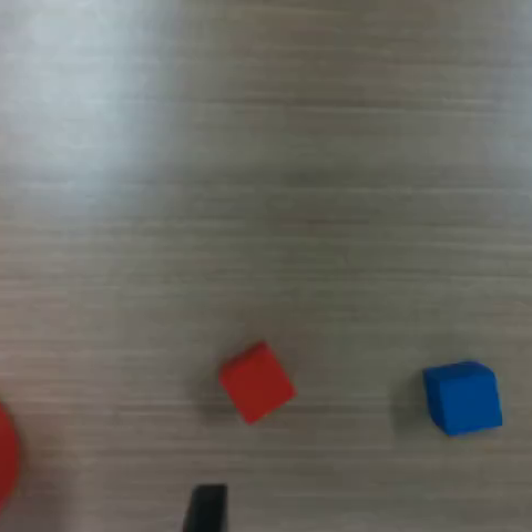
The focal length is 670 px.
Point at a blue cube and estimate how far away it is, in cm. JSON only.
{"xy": [461, 390], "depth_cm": 30.3}
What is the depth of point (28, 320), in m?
0.31
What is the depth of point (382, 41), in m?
0.32
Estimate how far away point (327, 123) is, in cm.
31.8
